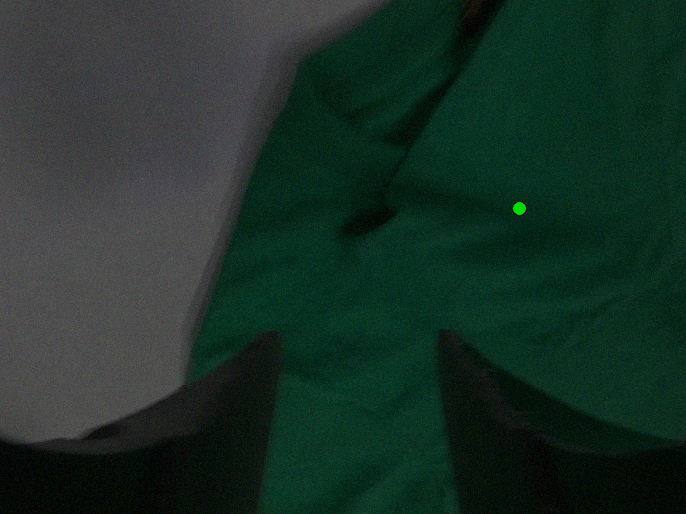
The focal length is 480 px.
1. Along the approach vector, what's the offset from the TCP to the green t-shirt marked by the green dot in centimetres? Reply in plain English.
9.1 centimeters along the approach axis.
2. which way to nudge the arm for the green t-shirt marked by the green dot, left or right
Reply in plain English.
Hmm, right.
